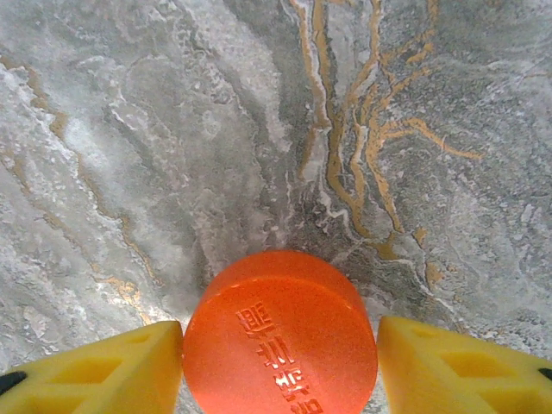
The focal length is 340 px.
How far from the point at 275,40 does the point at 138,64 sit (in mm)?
37

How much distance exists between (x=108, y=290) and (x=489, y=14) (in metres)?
0.129

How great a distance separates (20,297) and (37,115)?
0.193 feet

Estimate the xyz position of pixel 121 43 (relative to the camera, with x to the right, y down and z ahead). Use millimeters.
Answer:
(-41, -43, 87)

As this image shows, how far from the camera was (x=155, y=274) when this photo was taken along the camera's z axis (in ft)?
0.335

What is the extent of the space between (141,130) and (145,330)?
0.053m

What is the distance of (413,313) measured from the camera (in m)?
0.099

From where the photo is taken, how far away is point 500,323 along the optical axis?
9.8 centimetres

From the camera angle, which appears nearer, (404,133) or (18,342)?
(404,133)

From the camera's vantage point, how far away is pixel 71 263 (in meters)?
0.103

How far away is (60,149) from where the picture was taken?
95 millimetres

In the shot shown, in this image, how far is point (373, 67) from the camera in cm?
8.5

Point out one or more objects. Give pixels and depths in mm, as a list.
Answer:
- orange cap (280,323): 82 mm
- marbled table (172,130): 92 mm

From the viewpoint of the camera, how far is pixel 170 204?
97 mm

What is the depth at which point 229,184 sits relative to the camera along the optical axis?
3.70 inches

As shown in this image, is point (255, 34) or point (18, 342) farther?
point (18, 342)

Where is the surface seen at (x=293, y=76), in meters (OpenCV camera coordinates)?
(0.004, -0.034, 0.086)

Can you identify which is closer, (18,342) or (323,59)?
(323,59)
